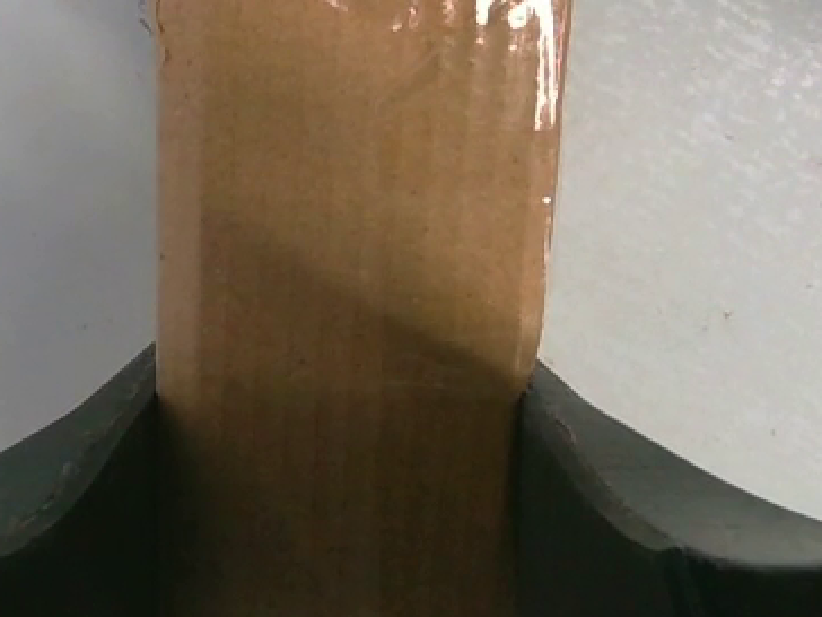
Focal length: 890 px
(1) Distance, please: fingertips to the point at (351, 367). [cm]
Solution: My estimate: 3.4 centimetres.
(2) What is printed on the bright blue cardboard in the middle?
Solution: The cardboard is brown, not bright blue, and no printing can be seen on it.
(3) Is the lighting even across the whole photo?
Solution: No, the lower part is in shadow
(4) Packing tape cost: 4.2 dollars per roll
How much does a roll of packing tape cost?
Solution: 4.2 dollars
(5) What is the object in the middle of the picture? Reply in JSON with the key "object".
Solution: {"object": "piece of brown cardboard"}
